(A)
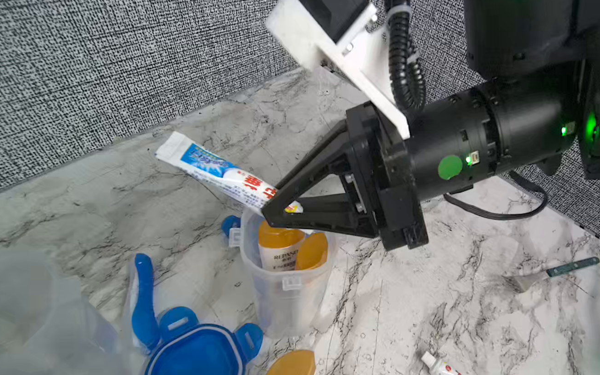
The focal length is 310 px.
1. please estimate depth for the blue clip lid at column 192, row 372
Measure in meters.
0.298
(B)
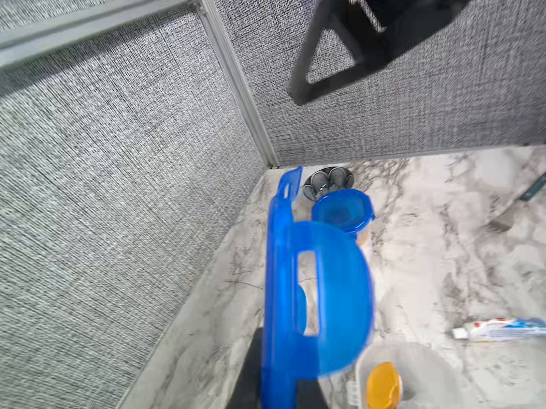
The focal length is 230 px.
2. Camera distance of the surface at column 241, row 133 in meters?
0.727
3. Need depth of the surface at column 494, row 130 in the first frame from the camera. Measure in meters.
0.153
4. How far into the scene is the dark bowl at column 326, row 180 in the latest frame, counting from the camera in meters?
0.551
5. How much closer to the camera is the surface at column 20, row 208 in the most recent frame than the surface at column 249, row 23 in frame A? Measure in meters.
0.273
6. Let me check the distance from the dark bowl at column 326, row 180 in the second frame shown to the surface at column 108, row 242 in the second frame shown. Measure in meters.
0.474
